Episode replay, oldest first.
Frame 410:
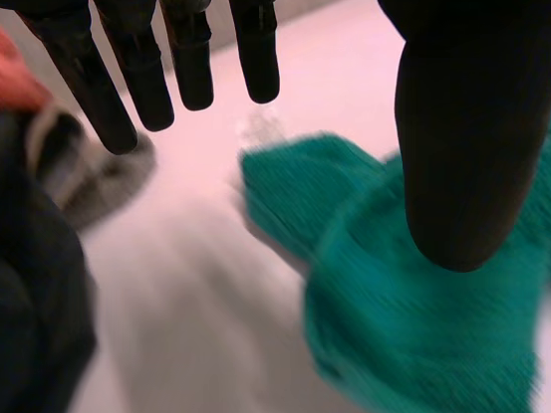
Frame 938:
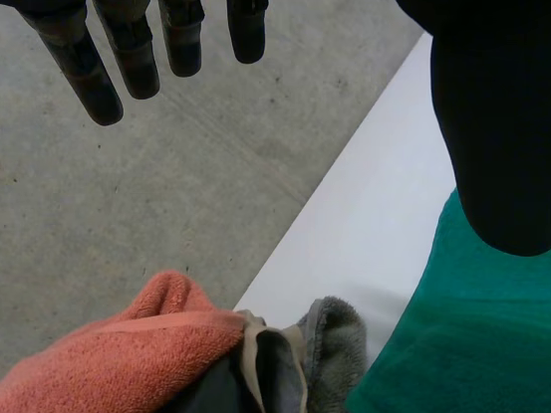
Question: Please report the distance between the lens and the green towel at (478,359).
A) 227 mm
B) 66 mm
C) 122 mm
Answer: A

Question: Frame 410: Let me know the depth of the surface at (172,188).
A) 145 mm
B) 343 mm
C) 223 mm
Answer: B

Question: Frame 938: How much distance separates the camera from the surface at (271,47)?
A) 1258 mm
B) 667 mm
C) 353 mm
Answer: B

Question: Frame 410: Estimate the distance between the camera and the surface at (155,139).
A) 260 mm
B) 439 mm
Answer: B

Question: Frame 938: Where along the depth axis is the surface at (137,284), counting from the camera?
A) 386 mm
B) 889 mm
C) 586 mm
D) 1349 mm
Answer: C

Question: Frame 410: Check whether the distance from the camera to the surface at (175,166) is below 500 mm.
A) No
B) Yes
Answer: B

